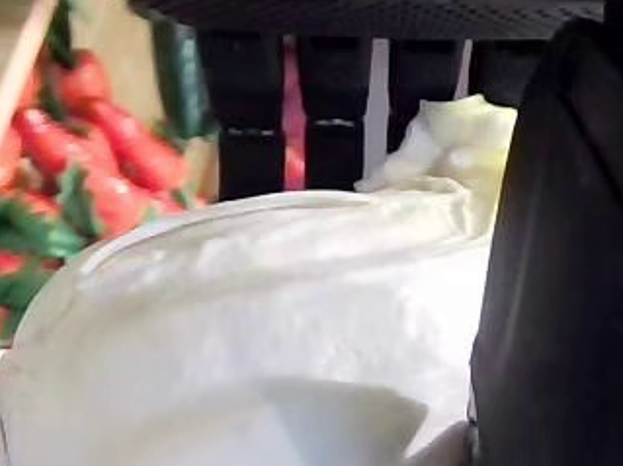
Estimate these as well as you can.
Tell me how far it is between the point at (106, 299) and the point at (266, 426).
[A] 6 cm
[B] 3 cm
[B] 3 cm
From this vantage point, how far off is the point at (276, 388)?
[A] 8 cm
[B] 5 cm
[A] 8 cm
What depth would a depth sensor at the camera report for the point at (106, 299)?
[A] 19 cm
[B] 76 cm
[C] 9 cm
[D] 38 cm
[C] 9 cm
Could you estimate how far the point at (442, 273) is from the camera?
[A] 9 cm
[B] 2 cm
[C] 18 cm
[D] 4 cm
[A] 9 cm
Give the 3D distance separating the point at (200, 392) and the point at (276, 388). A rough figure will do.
1 cm
